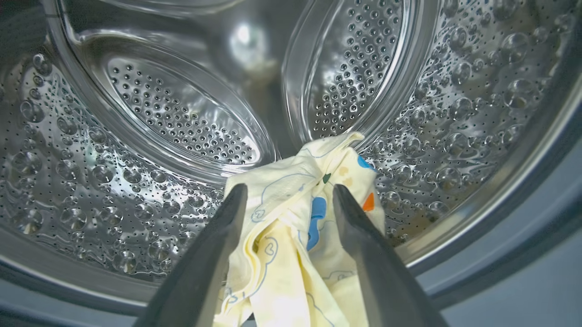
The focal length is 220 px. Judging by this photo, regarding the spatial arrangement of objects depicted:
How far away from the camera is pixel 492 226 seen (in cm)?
12.1

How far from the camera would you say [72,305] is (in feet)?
0.44

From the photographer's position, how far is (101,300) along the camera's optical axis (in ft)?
0.48

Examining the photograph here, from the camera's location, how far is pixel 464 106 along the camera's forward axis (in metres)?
0.24

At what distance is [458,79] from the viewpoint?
242 mm

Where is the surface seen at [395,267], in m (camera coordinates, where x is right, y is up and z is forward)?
(0.030, -0.032, 0.064)

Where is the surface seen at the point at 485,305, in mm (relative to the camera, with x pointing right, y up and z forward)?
(104, -79, 114)

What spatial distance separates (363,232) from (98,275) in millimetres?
189

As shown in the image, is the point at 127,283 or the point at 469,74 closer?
the point at 127,283

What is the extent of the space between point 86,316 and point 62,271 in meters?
0.03

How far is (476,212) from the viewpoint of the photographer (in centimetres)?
13.0

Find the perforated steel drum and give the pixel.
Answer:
[181,117]

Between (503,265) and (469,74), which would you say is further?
(469,74)

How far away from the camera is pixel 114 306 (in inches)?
5.98

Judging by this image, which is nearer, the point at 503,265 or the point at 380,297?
the point at 380,297

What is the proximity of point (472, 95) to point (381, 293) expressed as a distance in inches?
10.19

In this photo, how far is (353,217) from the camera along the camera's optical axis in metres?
0.08

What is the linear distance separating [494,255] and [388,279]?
0.10 metres
